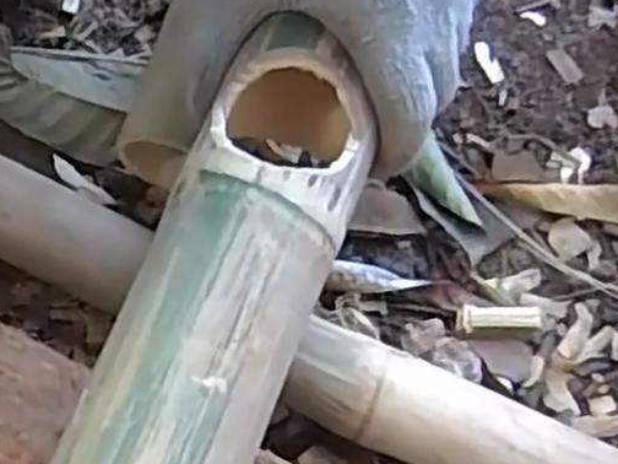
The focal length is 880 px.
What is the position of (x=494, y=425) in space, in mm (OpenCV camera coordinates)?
(81, 85, 394)

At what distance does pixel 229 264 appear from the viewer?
1.060ft

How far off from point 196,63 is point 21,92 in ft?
0.373

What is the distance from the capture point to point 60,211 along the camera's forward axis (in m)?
0.401

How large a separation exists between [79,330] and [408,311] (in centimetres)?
16.7

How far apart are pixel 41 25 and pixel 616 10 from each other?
324 millimetres

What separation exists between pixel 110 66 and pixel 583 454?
304 millimetres

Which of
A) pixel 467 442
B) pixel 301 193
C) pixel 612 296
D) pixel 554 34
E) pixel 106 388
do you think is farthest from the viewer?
pixel 554 34

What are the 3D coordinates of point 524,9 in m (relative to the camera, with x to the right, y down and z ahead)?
(0.120, -0.125, 0.539)

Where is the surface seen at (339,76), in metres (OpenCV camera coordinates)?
(0.011, -0.061, 0.361)

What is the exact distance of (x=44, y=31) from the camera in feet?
1.597

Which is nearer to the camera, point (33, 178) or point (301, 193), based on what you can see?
point (301, 193)

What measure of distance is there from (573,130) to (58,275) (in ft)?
0.957

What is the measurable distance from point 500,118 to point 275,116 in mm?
152

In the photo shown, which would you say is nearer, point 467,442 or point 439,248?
point 467,442

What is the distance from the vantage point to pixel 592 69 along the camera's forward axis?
53.3 cm

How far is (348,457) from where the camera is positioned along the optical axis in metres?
0.430

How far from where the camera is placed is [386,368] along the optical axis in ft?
1.298

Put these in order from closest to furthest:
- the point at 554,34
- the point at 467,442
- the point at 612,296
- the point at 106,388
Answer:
1. the point at 106,388
2. the point at 467,442
3. the point at 612,296
4. the point at 554,34

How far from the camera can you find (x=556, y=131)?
0.512m

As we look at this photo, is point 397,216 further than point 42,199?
Yes

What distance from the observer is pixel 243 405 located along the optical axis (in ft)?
1.026

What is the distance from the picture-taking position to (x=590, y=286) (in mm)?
470
